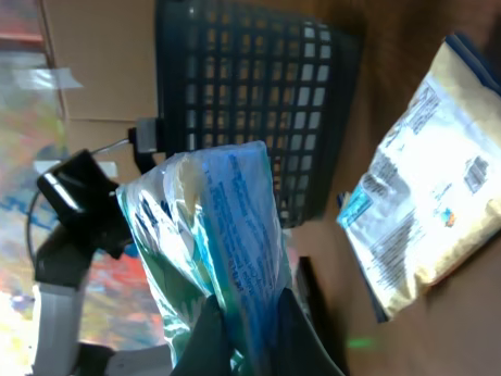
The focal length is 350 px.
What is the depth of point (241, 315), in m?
0.09
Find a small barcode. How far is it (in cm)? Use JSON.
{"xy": [476, 175], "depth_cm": 21.9}
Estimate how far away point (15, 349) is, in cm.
142.5
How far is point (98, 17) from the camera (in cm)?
78.1
